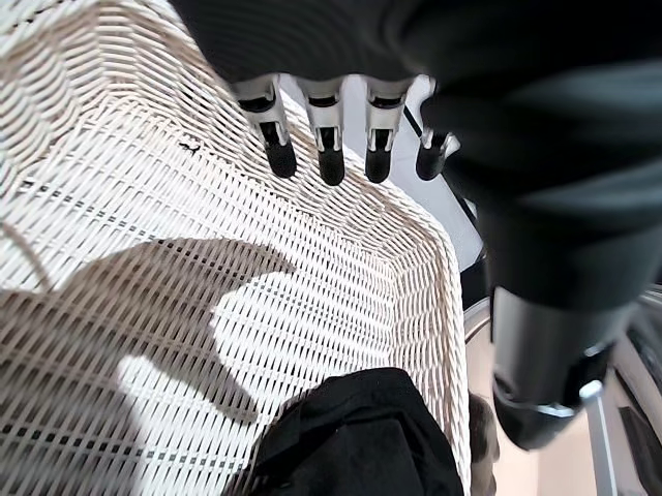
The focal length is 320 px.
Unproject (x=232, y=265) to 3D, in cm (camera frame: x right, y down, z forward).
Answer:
(-8.0, -0.1, 24.9)

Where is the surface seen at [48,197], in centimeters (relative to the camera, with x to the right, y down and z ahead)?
(-16.5, -3.9, 18.7)

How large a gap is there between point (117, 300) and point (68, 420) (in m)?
0.066

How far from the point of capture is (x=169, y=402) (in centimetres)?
19.9

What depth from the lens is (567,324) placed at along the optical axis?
0.066 m

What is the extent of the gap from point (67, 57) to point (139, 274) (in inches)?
4.93

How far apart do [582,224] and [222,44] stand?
0.268ft

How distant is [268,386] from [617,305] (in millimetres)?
217

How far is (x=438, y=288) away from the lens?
30.8 centimetres

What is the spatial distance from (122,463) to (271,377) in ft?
0.313

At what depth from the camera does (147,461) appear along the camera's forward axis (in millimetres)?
185

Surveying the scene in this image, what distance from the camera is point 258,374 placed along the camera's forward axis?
0.234 meters

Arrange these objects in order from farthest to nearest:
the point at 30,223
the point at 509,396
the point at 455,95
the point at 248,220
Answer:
the point at 248,220, the point at 30,223, the point at 509,396, the point at 455,95

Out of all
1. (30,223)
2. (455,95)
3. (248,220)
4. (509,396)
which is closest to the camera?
(455,95)

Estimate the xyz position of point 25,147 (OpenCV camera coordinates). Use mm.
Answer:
(-167, -64, 174)

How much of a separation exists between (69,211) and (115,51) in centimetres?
10.3

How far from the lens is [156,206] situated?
0.745ft

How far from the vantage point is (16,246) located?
17.1cm

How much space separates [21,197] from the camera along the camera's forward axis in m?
0.178

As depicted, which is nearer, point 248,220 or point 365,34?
point 365,34

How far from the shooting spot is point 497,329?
83 mm

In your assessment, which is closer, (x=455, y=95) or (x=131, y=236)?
(x=455, y=95)

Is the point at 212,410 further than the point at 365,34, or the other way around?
the point at 212,410
